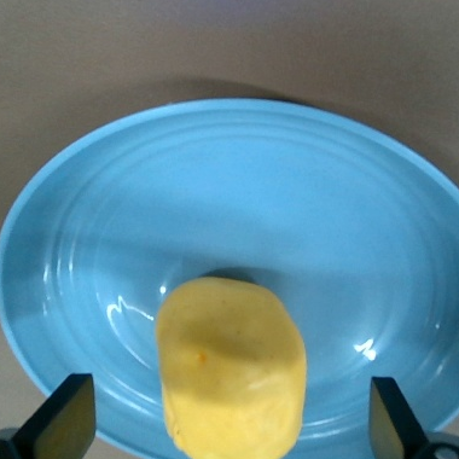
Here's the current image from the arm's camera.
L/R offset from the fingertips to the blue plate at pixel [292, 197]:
right: 2 centimetres
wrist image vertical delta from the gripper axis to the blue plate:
up: 7 centimetres
